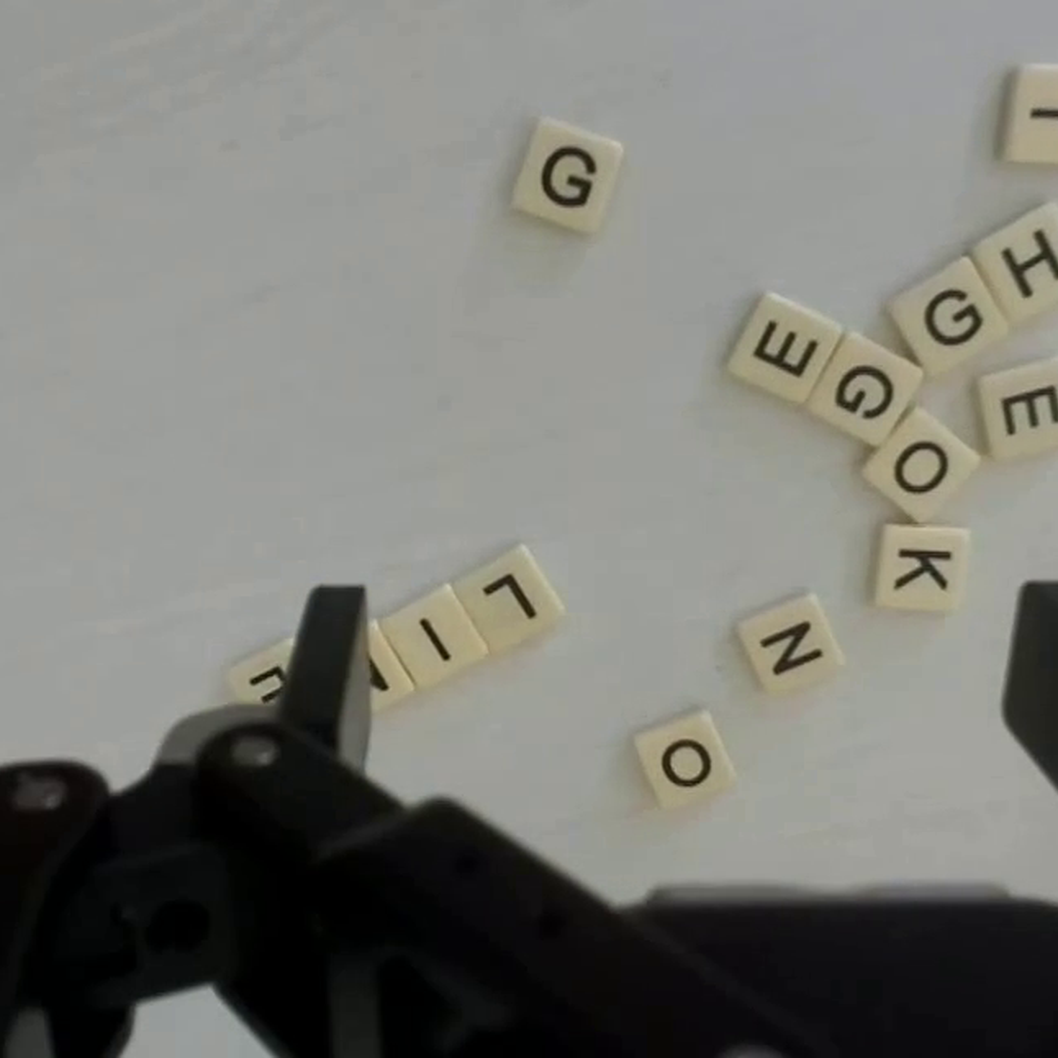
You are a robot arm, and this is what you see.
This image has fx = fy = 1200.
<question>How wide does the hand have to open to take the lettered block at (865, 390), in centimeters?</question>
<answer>1.9 cm.</answer>
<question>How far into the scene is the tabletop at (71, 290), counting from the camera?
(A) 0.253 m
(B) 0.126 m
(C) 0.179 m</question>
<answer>(A)</answer>
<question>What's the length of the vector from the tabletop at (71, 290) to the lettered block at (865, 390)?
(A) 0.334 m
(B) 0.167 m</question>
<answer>(B)</answer>
